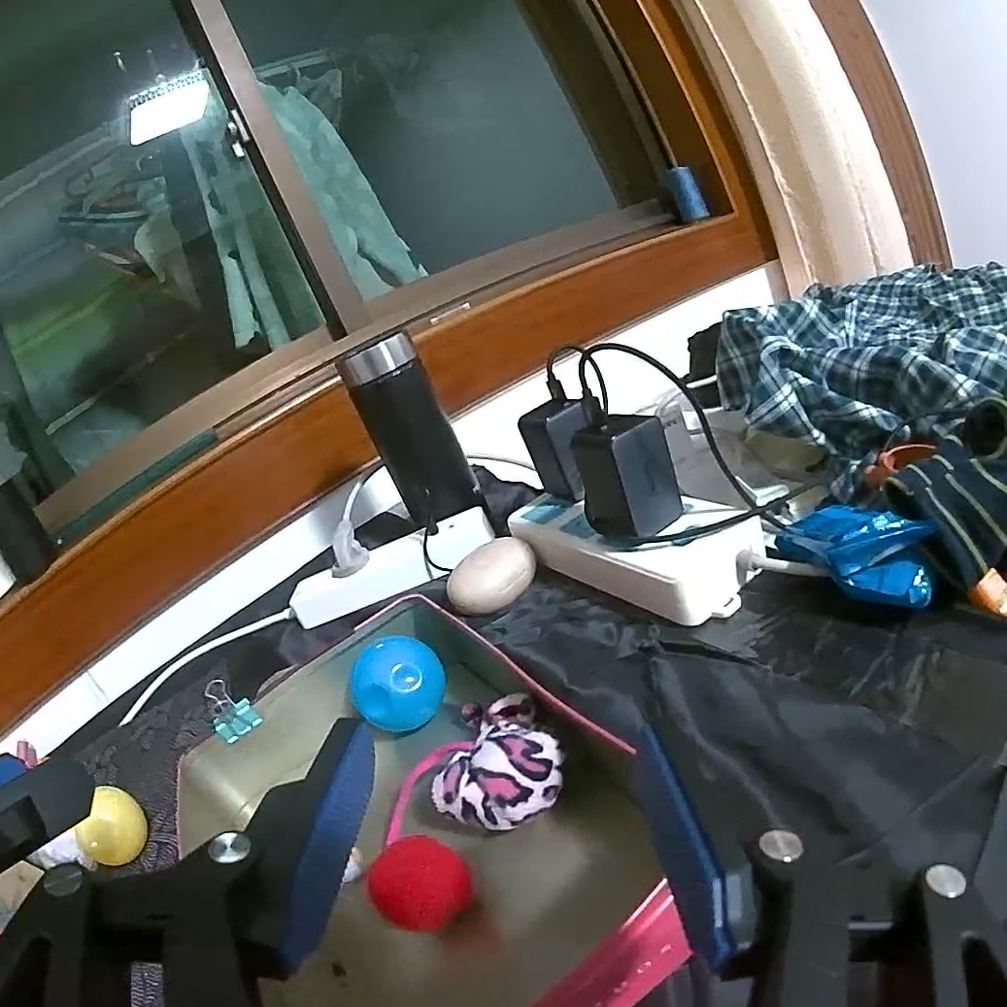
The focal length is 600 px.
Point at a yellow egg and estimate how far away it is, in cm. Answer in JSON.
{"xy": [112, 825], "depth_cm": 29.4}
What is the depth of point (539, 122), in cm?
84.8
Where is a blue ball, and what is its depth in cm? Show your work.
Location: (396, 678)
Opposite edges: (397, 635), (397, 735)
Size in pixels = 735 - 635 = 100 px
Physical size ≈ 5.3 cm
Depth = focal length · physical size / size in pixels = 600 · 5.3 / 100 = 31.8 cm
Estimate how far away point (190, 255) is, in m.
0.755
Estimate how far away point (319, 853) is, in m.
0.083
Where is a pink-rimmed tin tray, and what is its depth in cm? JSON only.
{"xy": [651, 925], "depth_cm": 13.5}
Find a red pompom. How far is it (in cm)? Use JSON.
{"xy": [419, 884], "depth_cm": 20.1}
